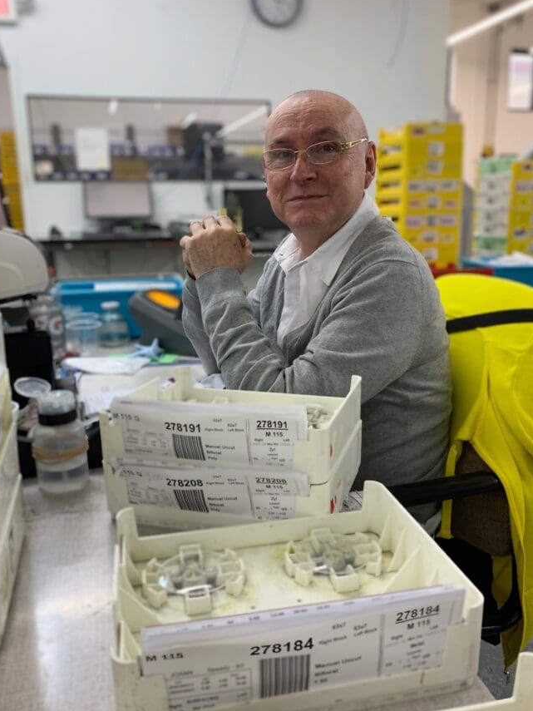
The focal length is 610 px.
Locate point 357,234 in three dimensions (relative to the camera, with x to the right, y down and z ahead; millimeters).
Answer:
(162, -215, 1082)

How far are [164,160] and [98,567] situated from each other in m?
4.67

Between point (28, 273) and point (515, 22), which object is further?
point (515, 22)

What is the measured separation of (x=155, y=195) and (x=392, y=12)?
2481 millimetres

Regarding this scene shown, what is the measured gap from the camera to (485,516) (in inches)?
43.1

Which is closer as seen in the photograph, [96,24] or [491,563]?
[491,563]

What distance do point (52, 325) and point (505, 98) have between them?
29.9 ft

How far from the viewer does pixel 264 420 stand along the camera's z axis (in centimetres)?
71

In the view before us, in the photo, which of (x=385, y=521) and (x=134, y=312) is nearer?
(x=385, y=521)

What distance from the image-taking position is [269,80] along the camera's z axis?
5083 millimetres

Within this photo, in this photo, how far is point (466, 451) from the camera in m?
1.10

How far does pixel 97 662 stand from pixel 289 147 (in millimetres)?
815

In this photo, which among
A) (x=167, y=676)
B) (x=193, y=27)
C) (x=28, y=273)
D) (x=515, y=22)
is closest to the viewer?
(x=167, y=676)

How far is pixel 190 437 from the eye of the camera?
2.42ft

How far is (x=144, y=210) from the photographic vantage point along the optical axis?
5058 mm

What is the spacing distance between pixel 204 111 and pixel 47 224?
1579 millimetres

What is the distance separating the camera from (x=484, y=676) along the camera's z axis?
2.93ft

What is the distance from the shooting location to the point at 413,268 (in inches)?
39.9

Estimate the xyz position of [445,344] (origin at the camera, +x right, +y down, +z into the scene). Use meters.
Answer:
(0.32, -0.02, 1.09)

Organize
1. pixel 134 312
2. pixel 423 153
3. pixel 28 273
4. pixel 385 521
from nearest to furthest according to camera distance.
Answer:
pixel 385 521
pixel 28 273
pixel 134 312
pixel 423 153

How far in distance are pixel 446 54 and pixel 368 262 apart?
5.08 meters

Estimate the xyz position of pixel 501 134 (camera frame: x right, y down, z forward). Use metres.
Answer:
(3.54, -3.32, 9.11)

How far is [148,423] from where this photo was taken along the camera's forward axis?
0.76 m
